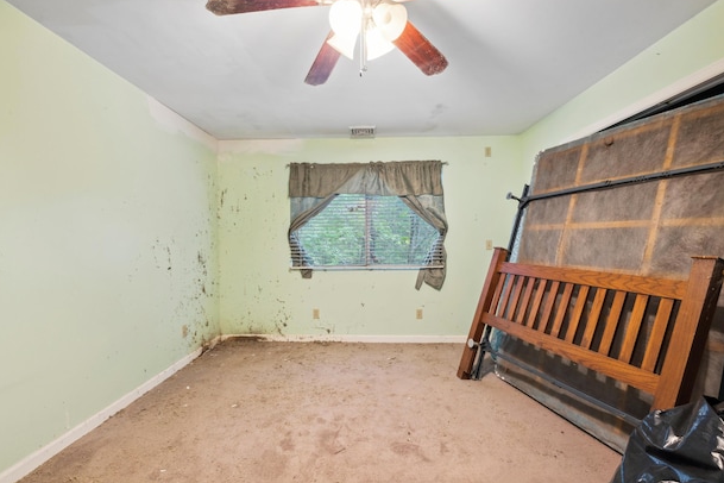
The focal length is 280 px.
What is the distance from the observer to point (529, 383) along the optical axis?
1989 millimetres

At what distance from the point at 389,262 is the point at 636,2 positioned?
7.97 ft

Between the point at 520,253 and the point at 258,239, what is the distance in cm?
259

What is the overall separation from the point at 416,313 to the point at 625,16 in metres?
2.64

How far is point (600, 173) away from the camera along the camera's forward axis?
5.87 feet

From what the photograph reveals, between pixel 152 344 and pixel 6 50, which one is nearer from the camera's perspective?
pixel 6 50

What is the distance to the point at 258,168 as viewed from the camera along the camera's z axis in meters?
3.08

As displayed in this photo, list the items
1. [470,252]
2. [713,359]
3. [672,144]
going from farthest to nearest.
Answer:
[470,252] > [672,144] > [713,359]

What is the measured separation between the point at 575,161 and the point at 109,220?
3.19m

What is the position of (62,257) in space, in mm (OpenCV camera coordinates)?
(-1671, 90, 1516)

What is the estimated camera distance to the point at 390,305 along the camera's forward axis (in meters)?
3.08

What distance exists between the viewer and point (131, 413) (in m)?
1.81

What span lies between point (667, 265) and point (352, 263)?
7.71 ft

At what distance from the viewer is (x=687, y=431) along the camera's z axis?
2.90 ft

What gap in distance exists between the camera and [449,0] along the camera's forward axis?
1281mm

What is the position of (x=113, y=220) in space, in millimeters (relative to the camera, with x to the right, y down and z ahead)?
(-1670, -139, 1833)

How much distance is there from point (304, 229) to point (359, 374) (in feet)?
5.24

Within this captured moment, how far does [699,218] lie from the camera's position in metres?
1.34

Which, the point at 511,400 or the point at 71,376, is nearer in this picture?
the point at 71,376

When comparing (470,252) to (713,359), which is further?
(470,252)

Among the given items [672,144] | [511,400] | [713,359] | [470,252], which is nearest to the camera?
[713,359]

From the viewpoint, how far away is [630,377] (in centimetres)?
132

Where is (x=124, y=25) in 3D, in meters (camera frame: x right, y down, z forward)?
(-1.24, -1.12, 1.43)
